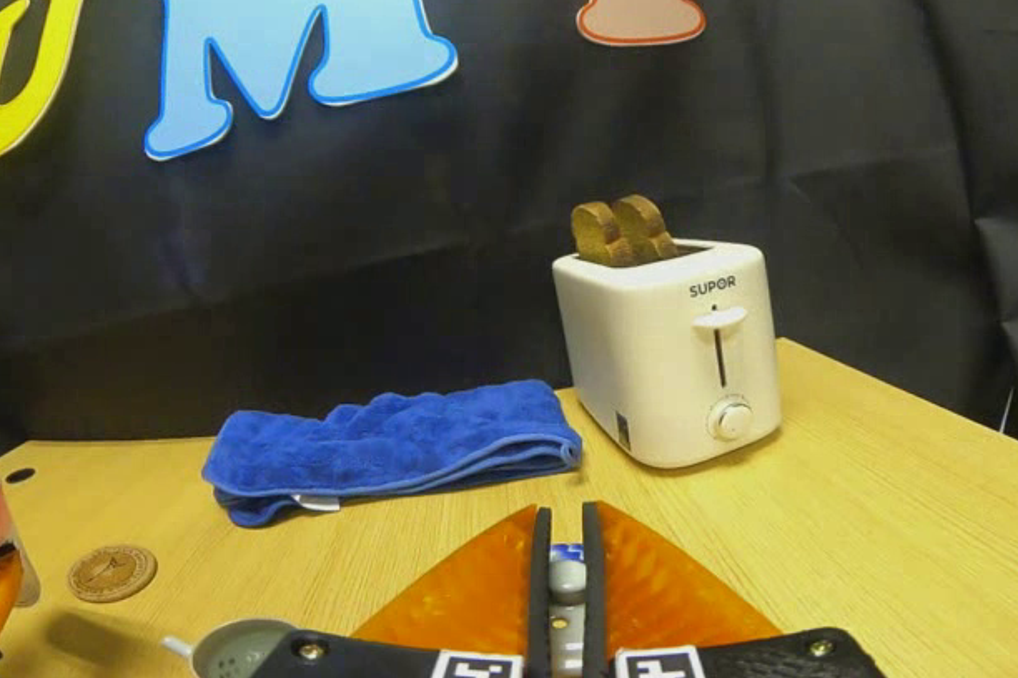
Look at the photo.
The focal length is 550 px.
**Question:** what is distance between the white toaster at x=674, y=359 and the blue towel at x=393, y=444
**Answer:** 24.0 cm.

